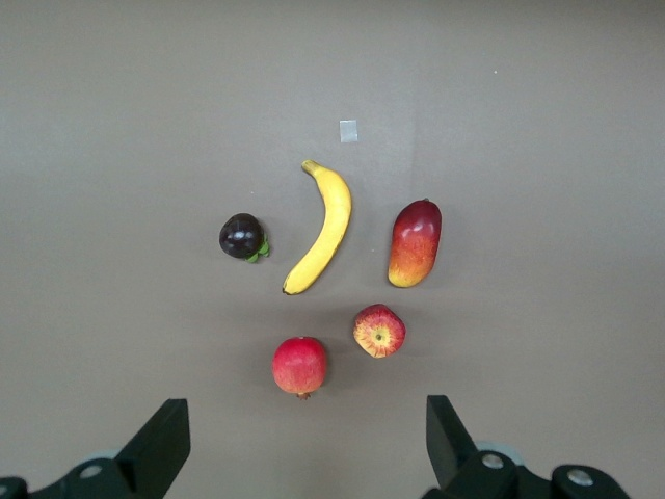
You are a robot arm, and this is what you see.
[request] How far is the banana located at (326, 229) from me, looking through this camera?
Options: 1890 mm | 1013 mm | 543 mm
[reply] 543 mm
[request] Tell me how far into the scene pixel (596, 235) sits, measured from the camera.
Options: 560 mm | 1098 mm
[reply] 560 mm
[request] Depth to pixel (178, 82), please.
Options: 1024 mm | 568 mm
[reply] 568 mm
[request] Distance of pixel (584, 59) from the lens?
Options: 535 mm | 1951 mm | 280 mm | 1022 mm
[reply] 535 mm
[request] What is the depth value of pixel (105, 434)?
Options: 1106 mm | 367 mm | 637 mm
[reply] 637 mm
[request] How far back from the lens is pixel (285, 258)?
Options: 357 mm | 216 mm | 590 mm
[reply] 590 mm
